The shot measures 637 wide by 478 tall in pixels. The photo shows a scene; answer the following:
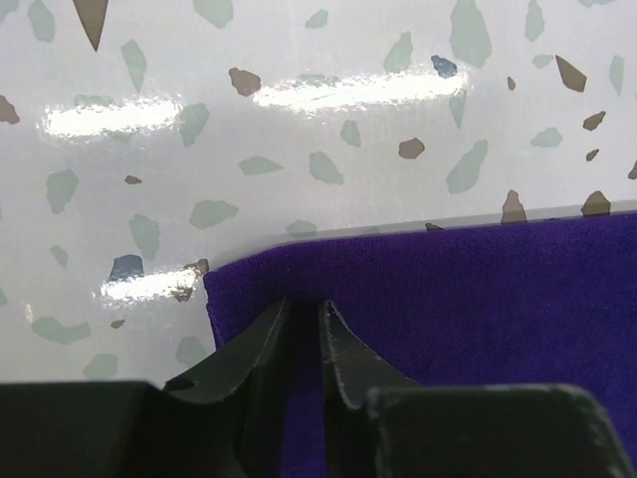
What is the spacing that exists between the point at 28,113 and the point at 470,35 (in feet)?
0.509

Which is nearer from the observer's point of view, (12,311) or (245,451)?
(245,451)

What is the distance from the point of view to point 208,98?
5.23 inches

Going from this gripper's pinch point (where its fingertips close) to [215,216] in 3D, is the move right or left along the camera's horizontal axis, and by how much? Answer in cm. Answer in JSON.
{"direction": "left", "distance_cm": 3.2}

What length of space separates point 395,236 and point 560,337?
89 millimetres

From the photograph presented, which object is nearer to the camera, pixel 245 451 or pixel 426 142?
pixel 245 451

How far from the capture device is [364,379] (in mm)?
75

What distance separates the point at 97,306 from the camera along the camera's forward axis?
144 mm

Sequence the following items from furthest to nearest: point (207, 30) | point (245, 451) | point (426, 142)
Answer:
point (426, 142), point (207, 30), point (245, 451)

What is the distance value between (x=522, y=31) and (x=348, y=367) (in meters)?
0.141

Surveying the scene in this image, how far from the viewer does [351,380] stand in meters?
0.073

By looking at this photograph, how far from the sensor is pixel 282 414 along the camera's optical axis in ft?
0.395

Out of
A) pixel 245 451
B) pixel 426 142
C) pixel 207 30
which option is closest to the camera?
pixel 245 451

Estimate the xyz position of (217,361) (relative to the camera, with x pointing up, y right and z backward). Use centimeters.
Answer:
(-2.7, -2.4, -8.6)

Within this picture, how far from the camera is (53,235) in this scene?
135 millimetres

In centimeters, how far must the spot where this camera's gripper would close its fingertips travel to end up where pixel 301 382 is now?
3.4

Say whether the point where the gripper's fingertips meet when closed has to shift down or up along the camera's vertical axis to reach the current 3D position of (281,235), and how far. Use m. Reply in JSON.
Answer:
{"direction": "up", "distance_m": 0.027}

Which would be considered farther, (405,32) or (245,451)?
(405,32)

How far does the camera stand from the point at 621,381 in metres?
0.177

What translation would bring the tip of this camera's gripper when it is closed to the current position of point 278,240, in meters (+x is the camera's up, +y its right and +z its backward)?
(0.025, -0.010, -0.001)

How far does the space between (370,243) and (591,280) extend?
0.100 metres

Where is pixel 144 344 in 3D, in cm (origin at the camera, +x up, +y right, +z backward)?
(-4.0, -7.0, -15.1)

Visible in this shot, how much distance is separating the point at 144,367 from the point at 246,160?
0.300 ft

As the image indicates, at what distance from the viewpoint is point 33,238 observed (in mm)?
135

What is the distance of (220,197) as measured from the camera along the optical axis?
0.465 feet

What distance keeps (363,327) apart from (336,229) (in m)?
0.040

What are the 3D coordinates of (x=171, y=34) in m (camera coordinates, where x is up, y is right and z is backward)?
(0.068, -0.050, -0.126)
